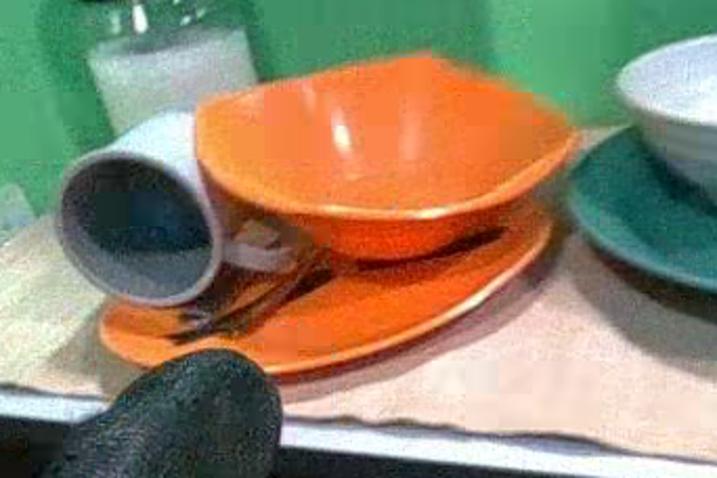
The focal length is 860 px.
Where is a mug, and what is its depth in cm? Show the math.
Location: (145, 227)
Edge pixels: (115, 141), (200, 293)
Span in the image = sqrt((200 - 115)^2 + (293 - 141)^2) = 174 px
Real span: about 7.8 cm
Depth = focal length * real span / span in the image = 860 * 7.8 / 174 = 38.6 cm
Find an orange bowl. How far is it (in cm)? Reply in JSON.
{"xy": [397, 158], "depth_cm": 48.0}
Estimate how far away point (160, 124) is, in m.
0.41
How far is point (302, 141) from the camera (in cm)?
46.4
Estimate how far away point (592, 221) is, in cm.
37.6
